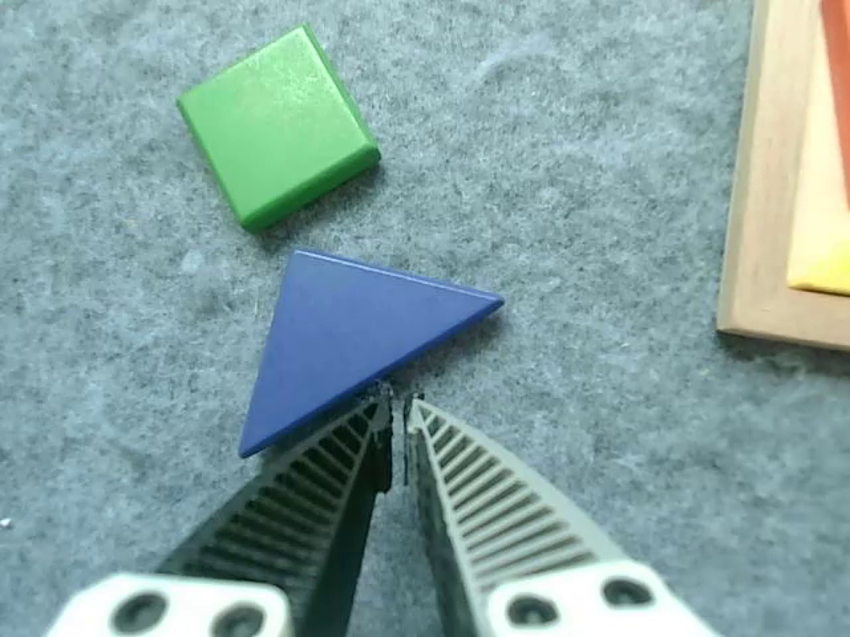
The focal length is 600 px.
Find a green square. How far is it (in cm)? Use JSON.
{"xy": [280, 126], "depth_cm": 13.4}
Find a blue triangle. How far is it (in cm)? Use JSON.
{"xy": [360, 339], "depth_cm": 12.7}
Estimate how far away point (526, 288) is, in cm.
13.4
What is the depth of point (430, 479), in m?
0.101
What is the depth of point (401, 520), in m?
0.131
